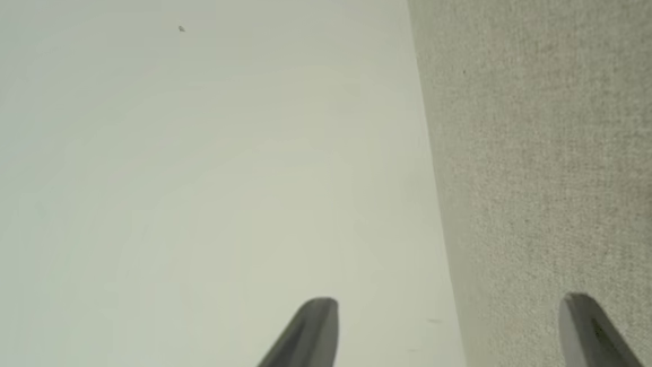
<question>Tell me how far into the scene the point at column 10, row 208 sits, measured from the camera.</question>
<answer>50.1 centimetres</answer>
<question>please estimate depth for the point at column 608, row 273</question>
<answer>14.8 centimetres</answer>
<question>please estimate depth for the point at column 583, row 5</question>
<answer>14.8 centimetres</answer>
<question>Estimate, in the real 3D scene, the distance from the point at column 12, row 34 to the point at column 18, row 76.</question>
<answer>3.1 centimetres</answer>
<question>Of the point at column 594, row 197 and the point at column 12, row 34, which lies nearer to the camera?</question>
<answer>the point at column 594, row 197</answer>
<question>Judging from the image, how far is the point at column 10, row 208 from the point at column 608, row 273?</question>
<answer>47.6 centimetres</answer>
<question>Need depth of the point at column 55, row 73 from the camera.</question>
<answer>50.2 centimetres</answer>
